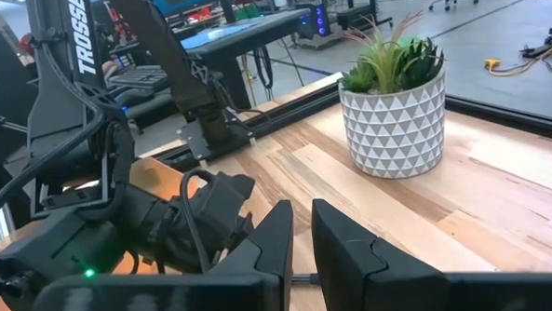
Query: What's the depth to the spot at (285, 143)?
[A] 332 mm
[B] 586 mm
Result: [B]
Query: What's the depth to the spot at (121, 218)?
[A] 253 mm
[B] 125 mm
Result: [A]
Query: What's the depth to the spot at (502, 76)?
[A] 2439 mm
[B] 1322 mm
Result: [A]
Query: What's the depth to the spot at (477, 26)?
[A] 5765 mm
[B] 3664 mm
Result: [B]
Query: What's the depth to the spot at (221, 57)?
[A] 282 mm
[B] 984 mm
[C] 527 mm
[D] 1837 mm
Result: [B]
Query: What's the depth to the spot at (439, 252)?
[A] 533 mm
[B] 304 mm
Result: [B]
